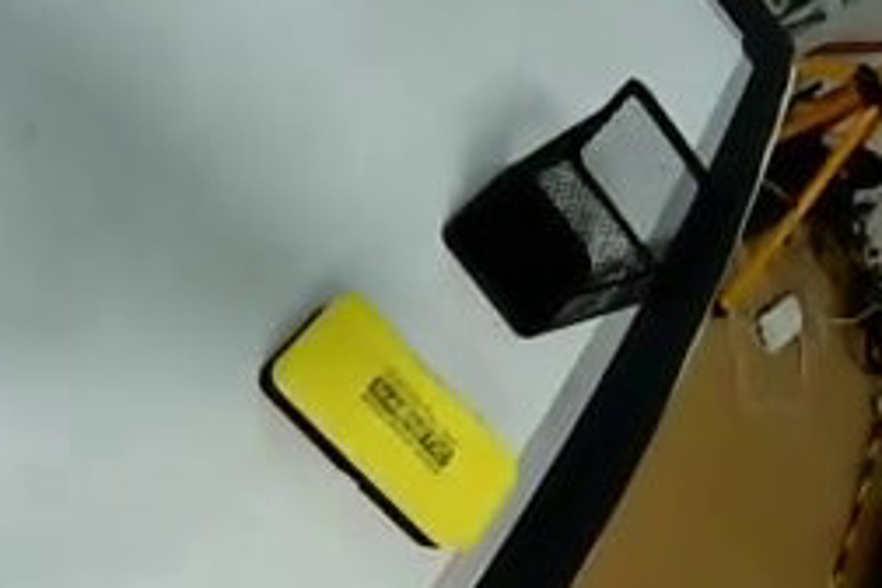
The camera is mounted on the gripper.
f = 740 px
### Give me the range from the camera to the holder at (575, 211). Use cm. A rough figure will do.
29

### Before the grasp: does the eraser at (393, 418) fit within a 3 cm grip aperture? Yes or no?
No

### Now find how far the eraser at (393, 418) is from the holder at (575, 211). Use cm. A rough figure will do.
11

